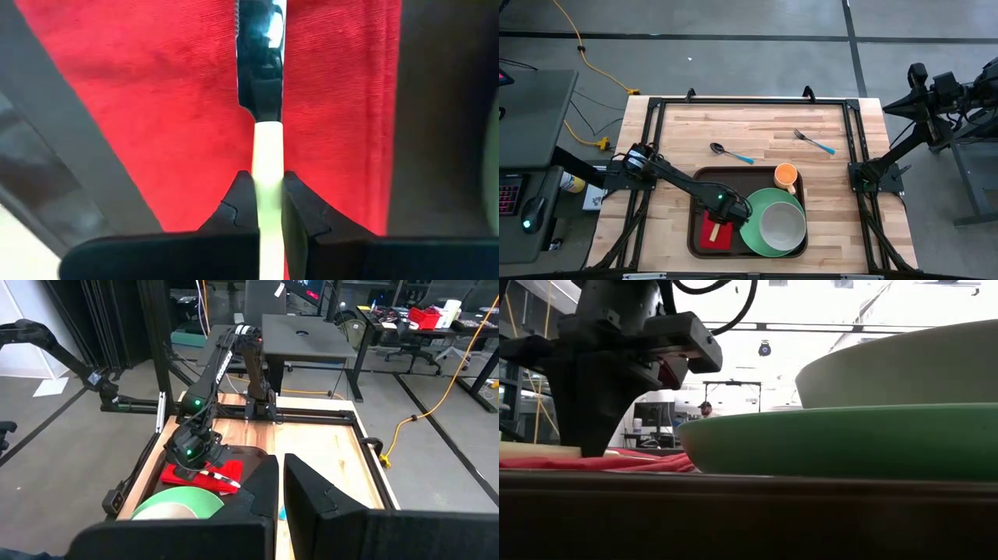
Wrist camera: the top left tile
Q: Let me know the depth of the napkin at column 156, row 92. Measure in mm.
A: 105 mm
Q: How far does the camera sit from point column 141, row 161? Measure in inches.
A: 4.8 in
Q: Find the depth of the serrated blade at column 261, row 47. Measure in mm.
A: 81 mm
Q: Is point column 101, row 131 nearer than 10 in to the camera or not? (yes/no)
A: yes
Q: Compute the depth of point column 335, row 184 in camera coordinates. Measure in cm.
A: 12.0 cm
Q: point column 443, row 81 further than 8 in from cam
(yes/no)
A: no
